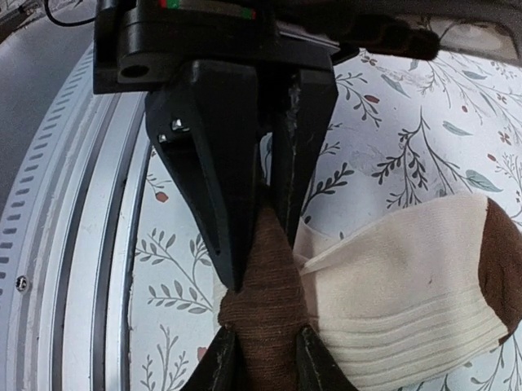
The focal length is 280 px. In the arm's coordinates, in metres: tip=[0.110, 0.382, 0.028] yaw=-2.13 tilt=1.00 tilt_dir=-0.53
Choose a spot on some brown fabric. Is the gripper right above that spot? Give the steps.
Brown fabric: at (267, 315)
Where the gripper would land: (268, 337)
Gap right in the image ≈ 0.001 m
Gap up in the image ≈ 0.006 m
Image right, in the arm's axes = (cos(yaw), sin(yaw)) = (cos(-2.13), sin(-2.13)) = (-0.531, -0.848)
Image up, in the arm's axes = (-sin(yaw), cos(yaw)) = (0.848, -0.531)
Move = gap right * image right + gap up * image up = 0.001 * (-0.531, -0.848) + 0.006 * (0.848, -0.531) = (0.005, -0.004) m
New position = tip + move = (0.110, 0.382) + (0.005, -0.004) = (0.115, 0.378) m
Distance to move = sqrt(0.005^2 + (-0.004)^2) = 0.006 m
Lined up (within 0.02 m)? 0.006 < 0.02, so yes
